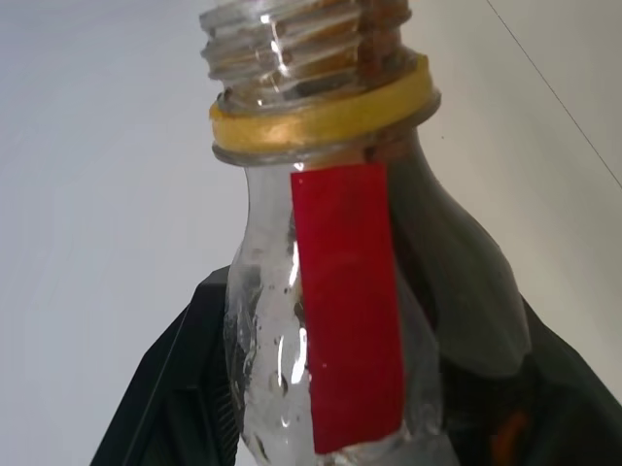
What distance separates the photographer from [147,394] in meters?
0.061

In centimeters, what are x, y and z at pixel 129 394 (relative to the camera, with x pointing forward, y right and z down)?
(6.2, -3.0, 2.6)

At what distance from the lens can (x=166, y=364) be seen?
65 millimetres

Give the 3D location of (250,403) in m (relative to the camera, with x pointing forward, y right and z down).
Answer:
(0.066, -0.010, 0.029)

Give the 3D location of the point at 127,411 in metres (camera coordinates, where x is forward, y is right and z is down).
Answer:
(0.060, -0.029, 0.028)

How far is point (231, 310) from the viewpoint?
0.068 m

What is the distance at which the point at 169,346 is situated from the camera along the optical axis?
68 millimetres

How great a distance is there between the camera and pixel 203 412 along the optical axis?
0.064 metres

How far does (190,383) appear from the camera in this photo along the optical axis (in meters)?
0.061

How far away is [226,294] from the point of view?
0.072 meters

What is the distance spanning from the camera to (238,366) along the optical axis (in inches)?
2.63

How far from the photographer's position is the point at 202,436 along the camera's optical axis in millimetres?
66
